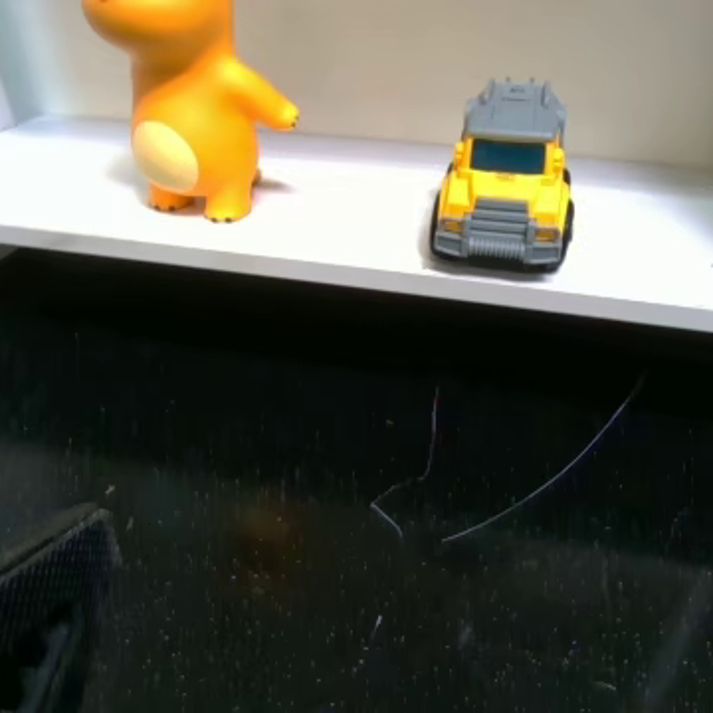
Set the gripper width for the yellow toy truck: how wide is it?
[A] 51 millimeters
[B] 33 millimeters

[A]

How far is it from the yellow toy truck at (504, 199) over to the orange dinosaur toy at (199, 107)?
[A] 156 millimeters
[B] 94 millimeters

[A]

